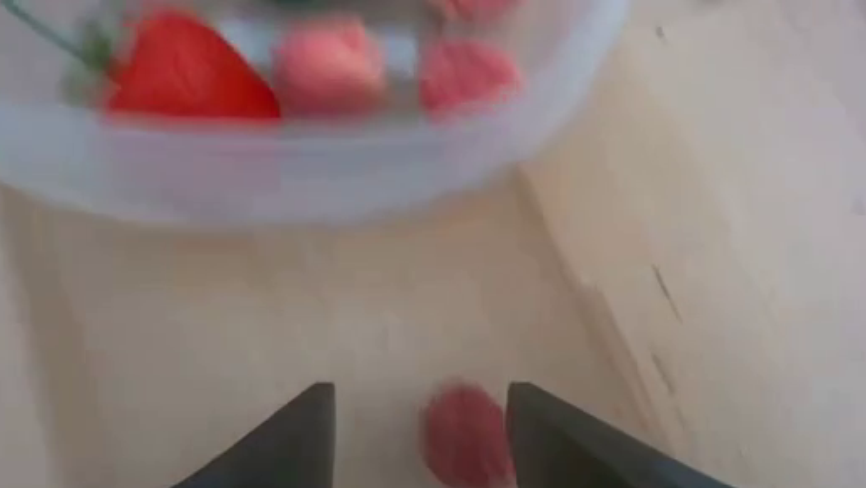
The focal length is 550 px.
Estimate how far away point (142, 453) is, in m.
0.133
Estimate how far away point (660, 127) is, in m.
0.151
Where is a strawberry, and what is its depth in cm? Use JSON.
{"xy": [185, 76], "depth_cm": 11.5}
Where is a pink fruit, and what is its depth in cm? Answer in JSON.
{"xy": [469, 74], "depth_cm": 12.8}
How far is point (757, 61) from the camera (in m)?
0.155
